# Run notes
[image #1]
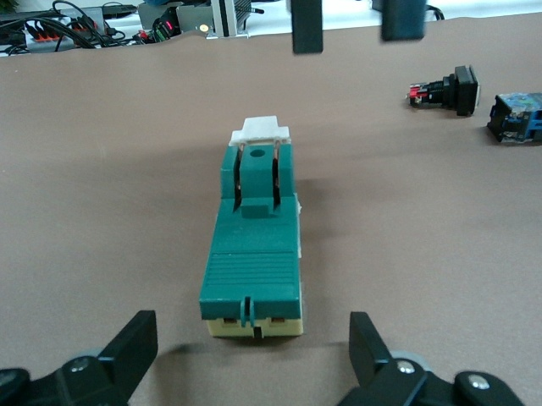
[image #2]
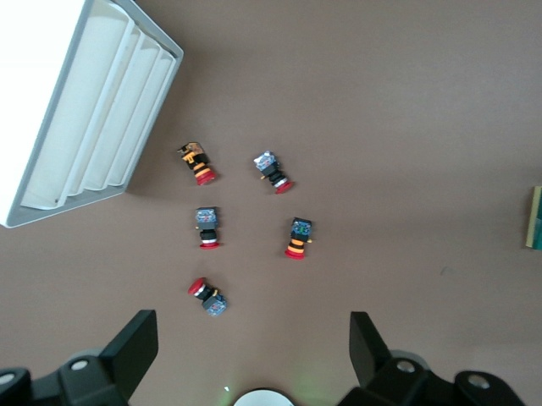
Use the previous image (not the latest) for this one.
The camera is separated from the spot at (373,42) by 54 centimetres.
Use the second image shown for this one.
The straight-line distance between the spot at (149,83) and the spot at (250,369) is 60 centimetres.
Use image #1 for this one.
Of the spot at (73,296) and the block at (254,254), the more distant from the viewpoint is the spot at (73,296).
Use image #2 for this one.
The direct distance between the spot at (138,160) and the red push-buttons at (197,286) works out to 27 centimetres.
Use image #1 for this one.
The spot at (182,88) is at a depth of 43 centimetres.
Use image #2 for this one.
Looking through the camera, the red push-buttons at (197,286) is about 64 centimetres away.
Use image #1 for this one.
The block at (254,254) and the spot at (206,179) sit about 12 centimetres from each other.
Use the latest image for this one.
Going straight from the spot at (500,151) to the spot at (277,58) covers 45 centimetres.
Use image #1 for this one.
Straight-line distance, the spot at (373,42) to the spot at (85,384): 59 centimetres.
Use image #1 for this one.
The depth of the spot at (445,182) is 24 centimetres.
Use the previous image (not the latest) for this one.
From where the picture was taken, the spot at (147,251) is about 20 centimetres away.
